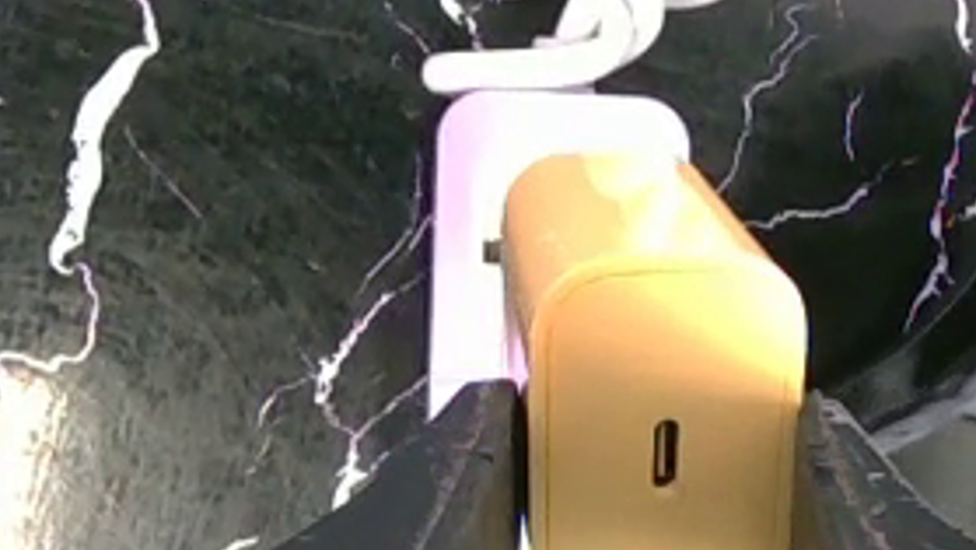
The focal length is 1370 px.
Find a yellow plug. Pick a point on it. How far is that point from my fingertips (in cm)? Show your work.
Where the fingertips would meet: pixel (662, 439), depth: about 14.9 cm
Yellow plug: pixel (662, 334), depth: about 13.2 cm
Forward = object depth - fingertip depth = 13.2 - 14.9 = -1.7 cm
Right of the fingertips: about 0.0 cm
Down from the fingertips: about -1.2 cm
Straight-line distance = sqrt(forward^2 + right^2 + down^2) = sqrt((-1.7)^2 + 0.0^2 + (-1.2)^2) = 2.1 cm
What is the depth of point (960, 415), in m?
0.229
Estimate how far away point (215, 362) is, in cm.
28.2
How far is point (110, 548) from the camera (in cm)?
27.5
